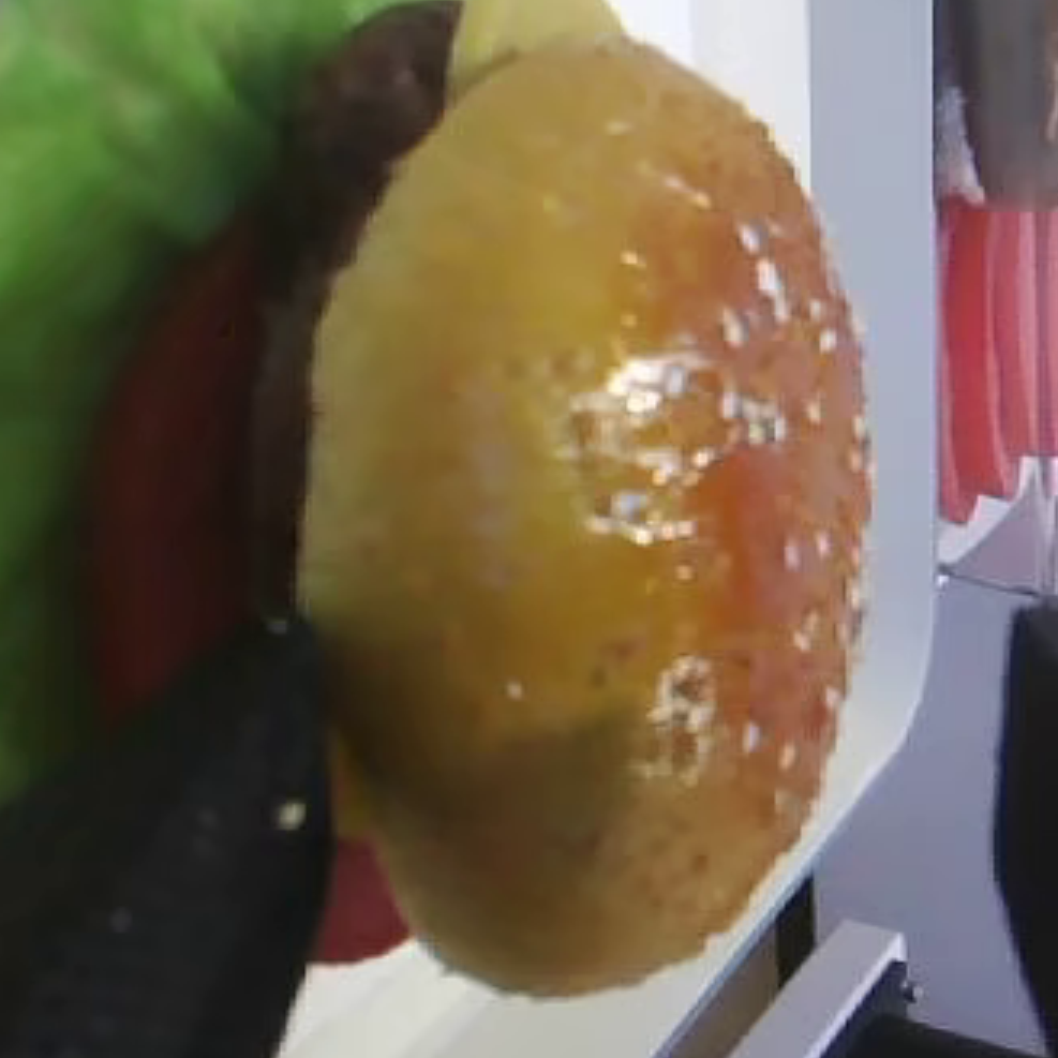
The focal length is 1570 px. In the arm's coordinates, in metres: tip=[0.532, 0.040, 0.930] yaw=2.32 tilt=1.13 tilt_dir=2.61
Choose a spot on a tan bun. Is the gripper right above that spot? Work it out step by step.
Tan bun: pixel (577, 574)
Going straight down, the gripper lands at: (664, 784)
Offset right in the image ≈ -0.010 m
Offset up in the image ≈ 0.019 m
Image right, in the arm's axes = (cos(yaw), sin(yaw)) = (cos(2.32), sin(2.32)) = (-0.681, 0.732)
Image up, in the arm's axes = (-sin(yaw), cos(yaw)) = (-0.732, -0.681)
Move = offset right * image right + offset up * image up = -0.010 * (-0.681, 0.732) + 0.019 * (-0.732, -0.681) = (-0.007, -0.020) m
Target = tip + move = (0.532, 0.040) + (-0.007, -0.020) = (0.525, 0.020) m
Length of the move = sqrt((-0.007)^2 + (-0.020)^2) = 0.021 m
Lined up (within 0.02 m)? 0.021 >= 0.02, so no
